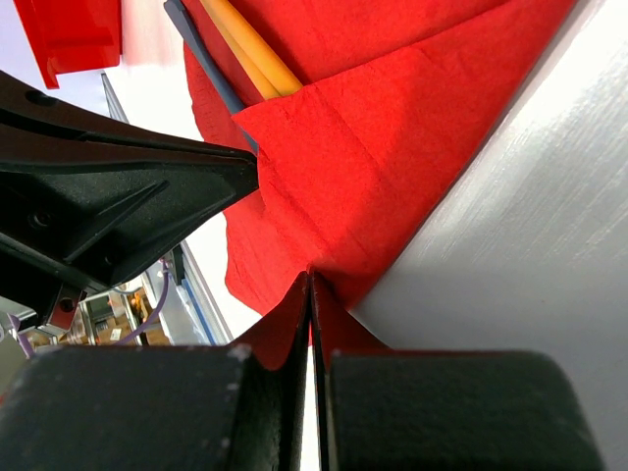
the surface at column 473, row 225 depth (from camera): 3.3 in.
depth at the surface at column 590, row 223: 2.5 in.
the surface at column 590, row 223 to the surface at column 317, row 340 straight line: 2.2 in.
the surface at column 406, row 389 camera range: 1.2 in.
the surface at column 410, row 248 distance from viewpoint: 4.1 in.
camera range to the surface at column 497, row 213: 3.1 in.
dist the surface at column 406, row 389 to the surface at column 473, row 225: 2.4 in.
